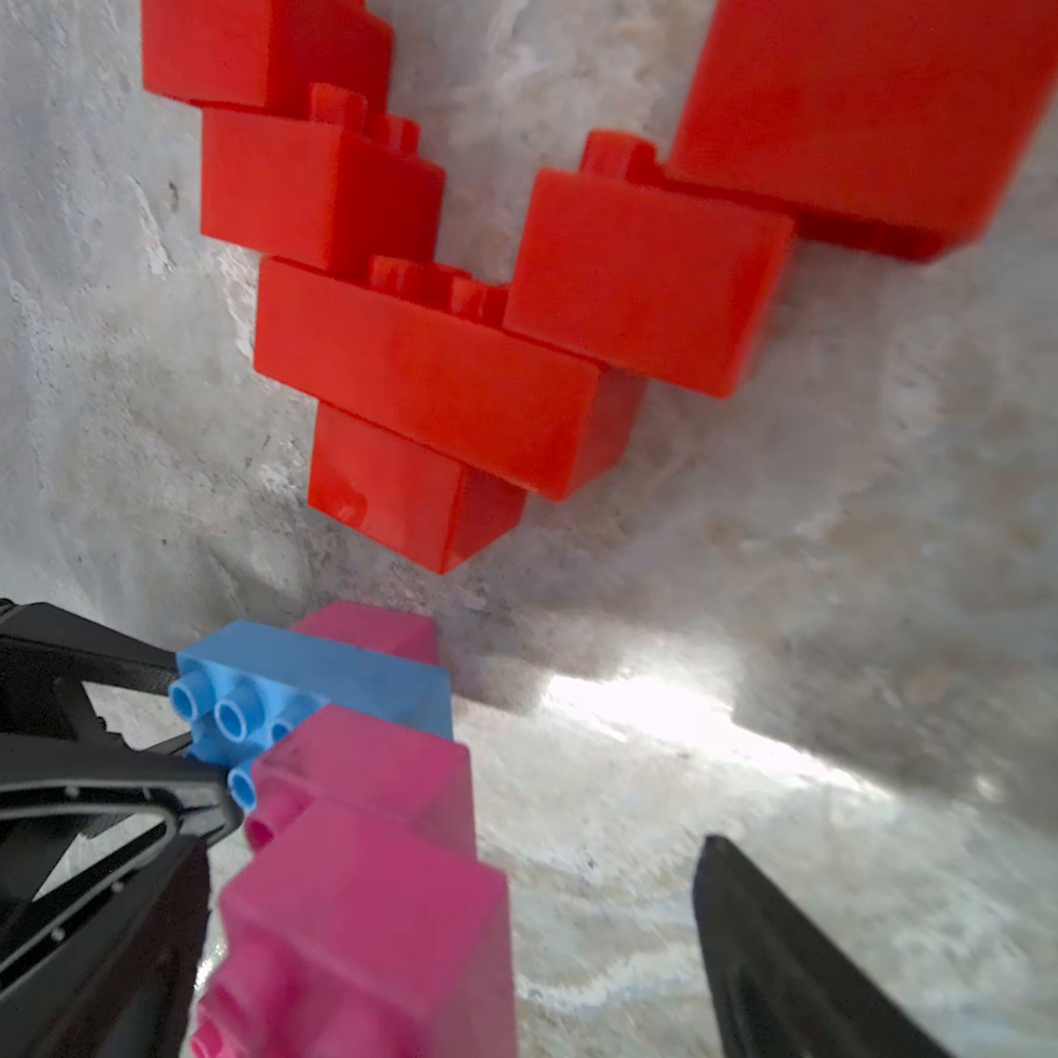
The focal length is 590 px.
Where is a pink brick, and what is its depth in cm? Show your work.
Position in the image: (360, 762)
Edge pixels: (251, 776), (471, 784)
Apparent size = √((471 − 251)² + (784 − 776)²) = 220 px
Real size ≈ 3.6 cm
Depth = focal length × real size / apparent size = 590 × 3.6 / 220 = 9.7 cm
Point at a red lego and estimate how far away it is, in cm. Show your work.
Position in the image: (648, 270)
Edge pixels: (527, 218), (770, 301)
Apparent size = √((770 − 527)² + (301 − 218)²) = 257 px
Real size ≈ 3.2 cm
Depth = focal length × real size / apparent size = 590 × 3.2 / 257 = 7.3 cm
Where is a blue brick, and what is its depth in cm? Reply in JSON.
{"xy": [260, 677], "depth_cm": 12.5}
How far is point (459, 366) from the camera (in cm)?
8.9
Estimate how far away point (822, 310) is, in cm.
9.0
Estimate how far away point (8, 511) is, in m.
0.248
